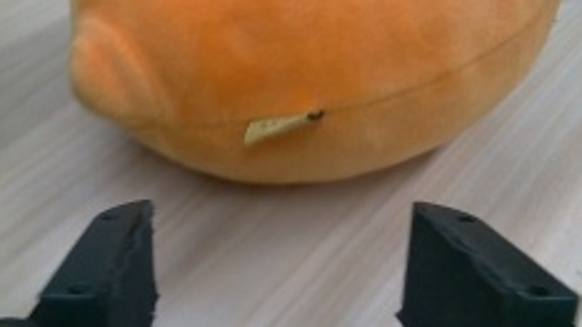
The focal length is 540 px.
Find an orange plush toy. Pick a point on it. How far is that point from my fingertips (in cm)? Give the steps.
Where the fingertips would meet: at (283, 248), depth ≈ 11.2 cm
Orange plush toy: at (318, 31), depth ≈ 12.6 cm
Forward = object depth - fingertip depth = 12.6 - 11.2 = 1.4 cm
Right of the fingertips ≈ 0.9 cm
Down from the fingertips ≈ -5.0 cm
Distance = √(forward² + right² + down²) = √(1.4² + 0.9² + (-5.0)²) = 5.3 cm
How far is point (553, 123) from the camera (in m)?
0.208
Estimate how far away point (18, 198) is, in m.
0.182
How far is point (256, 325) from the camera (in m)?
0.156
